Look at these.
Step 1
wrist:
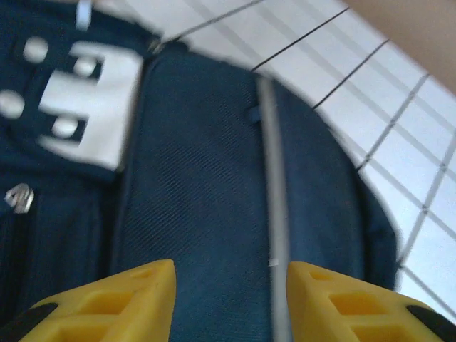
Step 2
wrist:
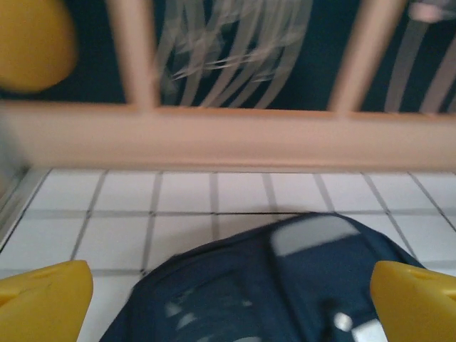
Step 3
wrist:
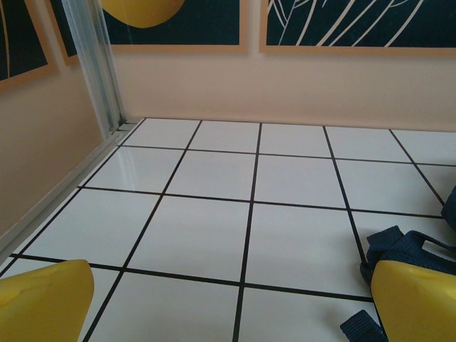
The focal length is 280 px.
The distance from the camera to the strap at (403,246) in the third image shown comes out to 8.1 in.
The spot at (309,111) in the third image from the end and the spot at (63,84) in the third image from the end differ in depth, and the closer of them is the spot at (63,84) in the third image from the end.
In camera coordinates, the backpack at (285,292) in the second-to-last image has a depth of 11.1 in.
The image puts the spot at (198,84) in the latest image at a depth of 18.8 in.
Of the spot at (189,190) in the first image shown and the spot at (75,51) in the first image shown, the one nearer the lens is the spot at (189,190) in the first image shown.
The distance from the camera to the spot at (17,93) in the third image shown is 13.2 in.
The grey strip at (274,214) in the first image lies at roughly 8.0 in from the camera.
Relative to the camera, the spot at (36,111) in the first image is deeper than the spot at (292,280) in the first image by 4.2 in.
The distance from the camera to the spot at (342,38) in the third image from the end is 19.7 in.
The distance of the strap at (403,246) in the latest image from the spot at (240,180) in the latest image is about 6.9 in.
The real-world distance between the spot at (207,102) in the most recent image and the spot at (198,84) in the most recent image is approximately 1.3 in.
